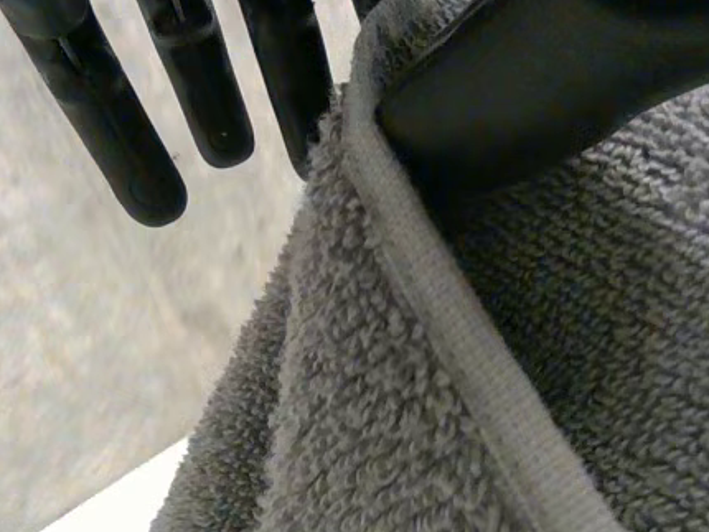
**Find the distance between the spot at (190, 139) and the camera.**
68 centimeters.

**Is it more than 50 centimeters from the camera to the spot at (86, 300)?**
yes

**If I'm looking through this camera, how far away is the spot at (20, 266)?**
The depth is 60 centimeters.

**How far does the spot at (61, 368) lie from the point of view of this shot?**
Looks like 63 centimeters.

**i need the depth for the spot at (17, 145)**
It's 59 centimeters away.

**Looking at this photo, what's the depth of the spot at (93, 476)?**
Approximately 65 centimeters.

